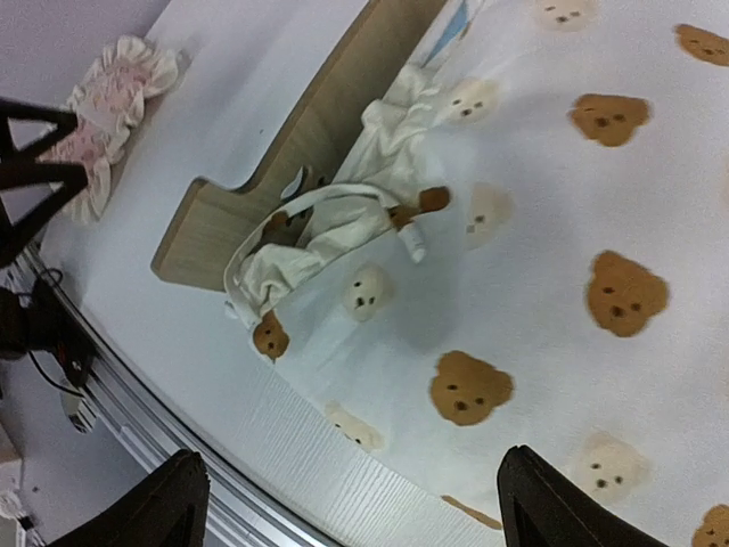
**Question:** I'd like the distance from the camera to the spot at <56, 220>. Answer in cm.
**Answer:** 50.8 cm

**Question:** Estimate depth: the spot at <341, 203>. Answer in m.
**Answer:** 0.274 m

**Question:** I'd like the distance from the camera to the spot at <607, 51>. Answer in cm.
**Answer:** 14.7 cm

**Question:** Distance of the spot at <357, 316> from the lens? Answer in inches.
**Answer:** 8.3 in

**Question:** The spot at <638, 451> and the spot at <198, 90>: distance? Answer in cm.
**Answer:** 55.2 cm

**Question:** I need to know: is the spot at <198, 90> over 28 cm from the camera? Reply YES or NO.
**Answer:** YES

